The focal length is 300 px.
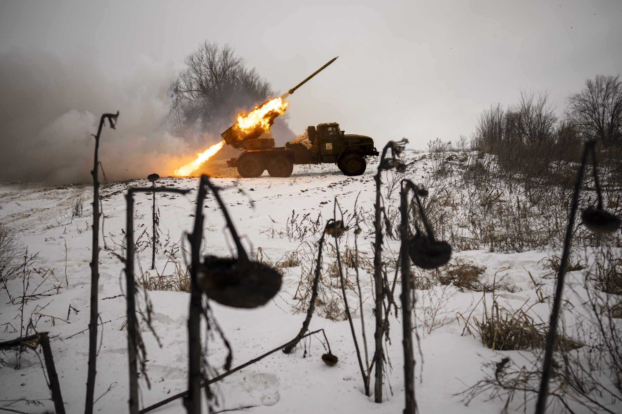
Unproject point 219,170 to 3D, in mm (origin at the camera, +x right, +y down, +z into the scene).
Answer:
(-5057, -1996, 16672)

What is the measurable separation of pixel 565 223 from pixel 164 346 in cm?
557

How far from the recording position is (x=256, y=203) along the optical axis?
295 inches

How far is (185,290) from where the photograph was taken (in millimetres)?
3016

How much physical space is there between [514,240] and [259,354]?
156 inches

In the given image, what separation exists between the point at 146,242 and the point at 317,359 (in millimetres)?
4469

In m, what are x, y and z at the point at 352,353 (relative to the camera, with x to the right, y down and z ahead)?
(0.24, 0.86, 1.78)

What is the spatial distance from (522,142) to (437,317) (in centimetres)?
1300

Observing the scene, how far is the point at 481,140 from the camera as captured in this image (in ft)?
50.0

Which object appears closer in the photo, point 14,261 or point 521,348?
point 521,348

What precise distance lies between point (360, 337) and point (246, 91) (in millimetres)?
29022

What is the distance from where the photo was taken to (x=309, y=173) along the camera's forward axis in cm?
1448

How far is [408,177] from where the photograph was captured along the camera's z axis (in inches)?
402

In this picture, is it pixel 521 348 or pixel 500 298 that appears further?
pixel 500 298

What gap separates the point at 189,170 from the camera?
48.3 feet

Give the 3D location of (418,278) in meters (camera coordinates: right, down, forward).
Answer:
(1.07, 0.71, 3.01)

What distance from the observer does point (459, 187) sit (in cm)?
812

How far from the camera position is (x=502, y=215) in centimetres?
567

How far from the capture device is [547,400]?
1371 mm

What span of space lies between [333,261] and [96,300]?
115 inches

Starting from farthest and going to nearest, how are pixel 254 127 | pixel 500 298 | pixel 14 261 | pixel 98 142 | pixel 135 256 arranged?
pixel 254 127
pixel 135 256
pixel 14 261
pixel 500 298
pixel 98 142

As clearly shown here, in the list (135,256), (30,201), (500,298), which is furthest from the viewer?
(30,201)

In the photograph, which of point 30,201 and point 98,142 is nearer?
point 98,142
